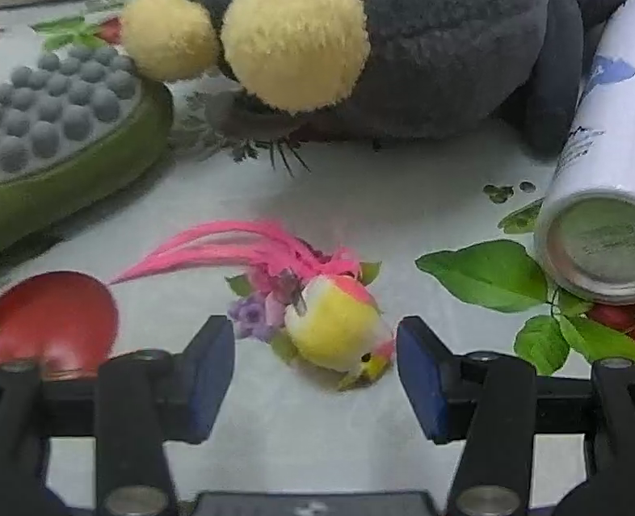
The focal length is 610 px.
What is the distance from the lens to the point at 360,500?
0.219 ft

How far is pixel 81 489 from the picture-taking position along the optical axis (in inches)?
7.02

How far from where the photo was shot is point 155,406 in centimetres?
9.4

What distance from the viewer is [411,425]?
195 mm

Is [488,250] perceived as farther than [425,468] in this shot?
Yes

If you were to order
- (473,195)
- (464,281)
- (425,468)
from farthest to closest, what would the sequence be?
(473,195)
(464,281)
(425,468)

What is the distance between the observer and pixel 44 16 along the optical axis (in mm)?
417

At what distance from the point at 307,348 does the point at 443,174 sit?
0.389 feet

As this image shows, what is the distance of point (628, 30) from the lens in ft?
0.867

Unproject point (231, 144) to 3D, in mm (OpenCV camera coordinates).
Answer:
(-44, -57, 298)

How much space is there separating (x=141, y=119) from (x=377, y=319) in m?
0.147

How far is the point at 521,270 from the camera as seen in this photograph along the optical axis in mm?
236

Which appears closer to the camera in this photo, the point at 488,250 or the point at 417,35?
the point at 417,35

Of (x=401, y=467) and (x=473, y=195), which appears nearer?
(x=401, y=467)

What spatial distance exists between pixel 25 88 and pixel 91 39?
12.9 cm

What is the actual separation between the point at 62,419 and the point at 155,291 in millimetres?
146

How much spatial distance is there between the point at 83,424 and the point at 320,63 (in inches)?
5.50

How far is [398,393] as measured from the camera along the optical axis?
20.3cm

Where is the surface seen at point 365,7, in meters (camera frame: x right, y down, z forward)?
(0.016, -0.084, 0.188)

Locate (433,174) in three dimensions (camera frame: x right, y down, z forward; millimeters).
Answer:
(54, -38, 275)

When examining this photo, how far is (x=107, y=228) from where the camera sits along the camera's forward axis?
0.263m

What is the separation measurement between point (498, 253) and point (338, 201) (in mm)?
74

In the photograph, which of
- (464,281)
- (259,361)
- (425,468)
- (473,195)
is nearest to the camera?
(425,468)
